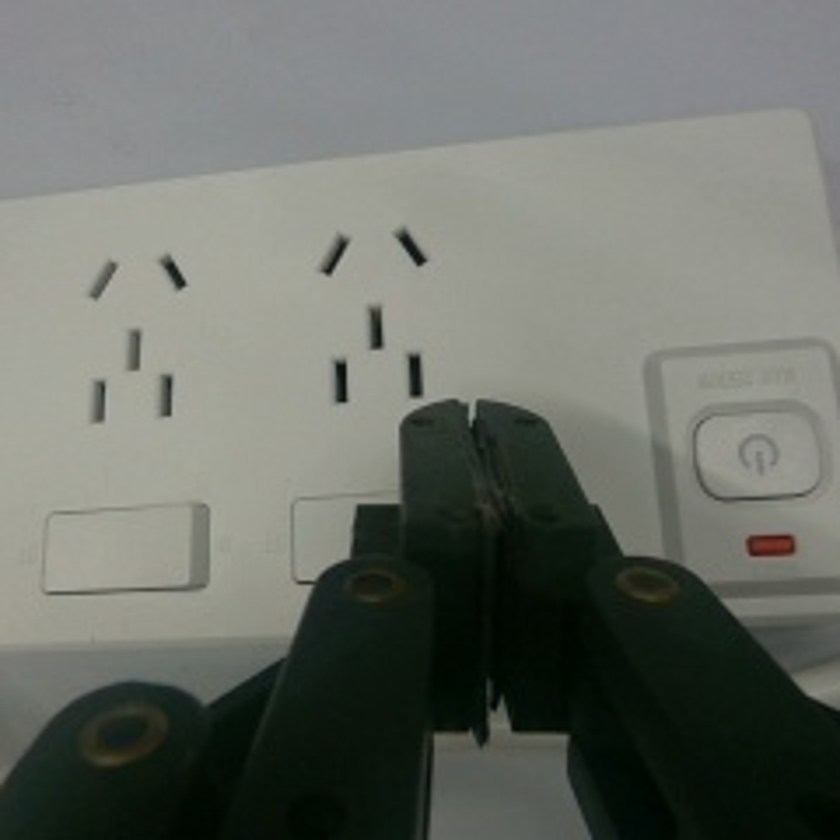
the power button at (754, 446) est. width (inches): 0.7
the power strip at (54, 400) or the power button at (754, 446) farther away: power strip
